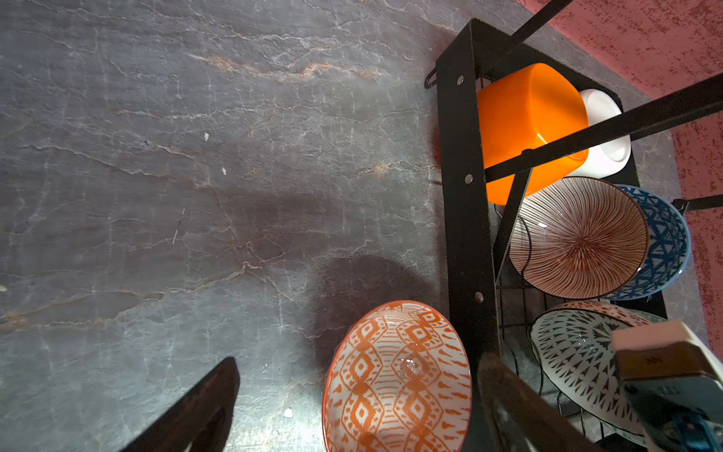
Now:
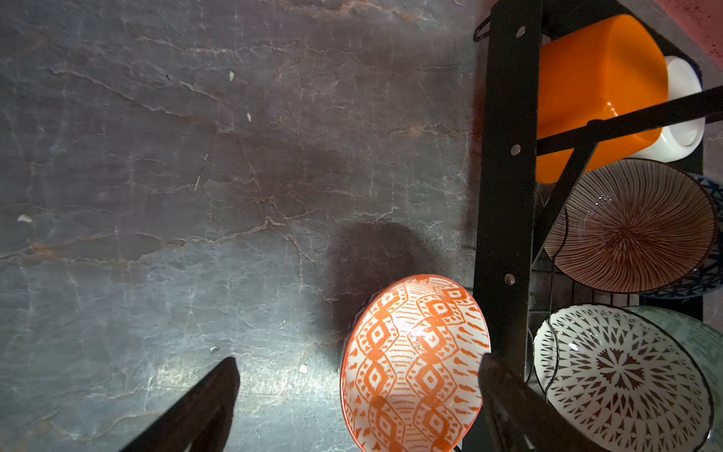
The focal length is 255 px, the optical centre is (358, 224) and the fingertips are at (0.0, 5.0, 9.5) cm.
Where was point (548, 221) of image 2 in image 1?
[503, 240]
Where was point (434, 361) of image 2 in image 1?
[420, 388]
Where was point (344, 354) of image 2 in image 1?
[327, 392]
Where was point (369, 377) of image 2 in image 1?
[355, 413]
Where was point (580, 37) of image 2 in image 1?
[508, 82]
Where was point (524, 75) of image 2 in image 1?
[467, 116]
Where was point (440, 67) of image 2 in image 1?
[397, 112]
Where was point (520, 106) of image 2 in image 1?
[468, 141]
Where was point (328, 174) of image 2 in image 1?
[302, 216]
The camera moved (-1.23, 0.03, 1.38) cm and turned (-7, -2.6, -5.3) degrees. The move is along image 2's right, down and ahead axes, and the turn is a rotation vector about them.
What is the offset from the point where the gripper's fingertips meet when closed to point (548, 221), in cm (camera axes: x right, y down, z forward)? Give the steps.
In image 1: (503, 240)
Lens distortion: small
With the camera's turn undone = (503, 240) rotated by (7, 2.6, 5.3) degrees = (517, 223)
Parallax in x = 517 - 548 = -31 px
Pixels from centre = 517 - 358 = 159 px
Depth = (focal length × move right - pixels from centre × move ahead) / parallax = (255 × (-1.23) - 159 × 1.38) / (-31) = (-313.65 - 219.42) / (-31) = -533.07 / (-31) = 17.2 cm
Right of the camera = (x - centre x) × depth / focal length = (548 - 358) × 17.2 / 255 = 12.8 cm
Down from the camera = (y - centre y) × depth / focal length = (221 - 224) × 17.2 / 255 = -0.2 cm
From the fingertips = (right, down, depth) - fingertips = (12.8, -0.2, 17.2) - (0.0, 5.0, 9.5) = (12.8, -5.2, 7.7) cm
Between the fingers? no
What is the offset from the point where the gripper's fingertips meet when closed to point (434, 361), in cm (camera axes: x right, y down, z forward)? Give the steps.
In image 1: (420, 388)
Lens distortion: small
With the camera's turn undone = (420, 388) rotated by (7, 2.6, 5.3) degrees = (415, 354)
Parallax in x = 415 - 434 = -19 px
Pixels from centre = 415 - 358 = 57 px
Depth = (focal length × move right - pixels from centre × move ahead) / parallax = (255 × (-1.23) - 57 × 1.38) / (-19) = (-313.65 - 78.66) / (-19) = -392.31 / (-19) = 20.6 cm
Right of the camera ≈ 6.2 cm
Down from the camera ≈ 10.3 cm
From the fingertips = (right, down, depth) - fingertips = (6.2, 10.3, 20.6) - (0.0, 5.0, 9.5) = (6.2, 5.3, 11.1) cm
Between the fingers? no
